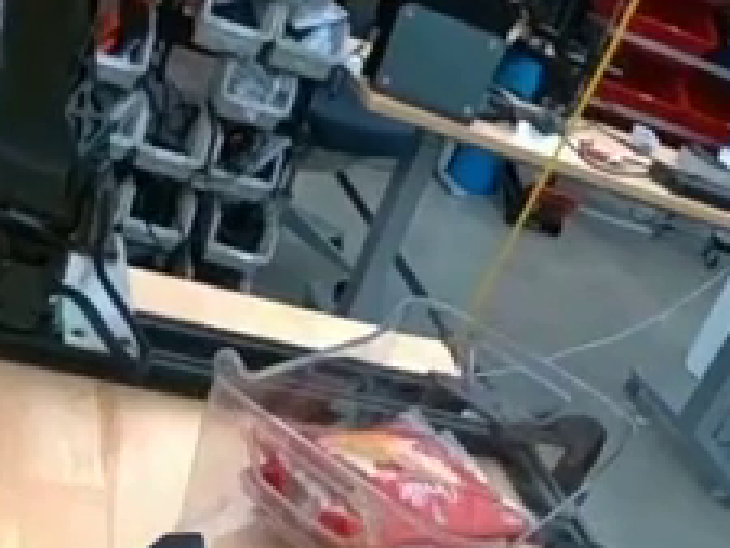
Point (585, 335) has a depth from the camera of 12.4 ft.
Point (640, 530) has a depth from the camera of 9.1 ft.
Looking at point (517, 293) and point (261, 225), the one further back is point (517, 293).
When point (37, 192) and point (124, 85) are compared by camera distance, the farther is point (124, 85).
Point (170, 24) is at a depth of 7.2 ft.
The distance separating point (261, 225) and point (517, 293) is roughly 5.4 ft.
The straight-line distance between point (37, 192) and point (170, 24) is 5.5 ft.
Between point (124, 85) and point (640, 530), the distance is 5.7 ft.
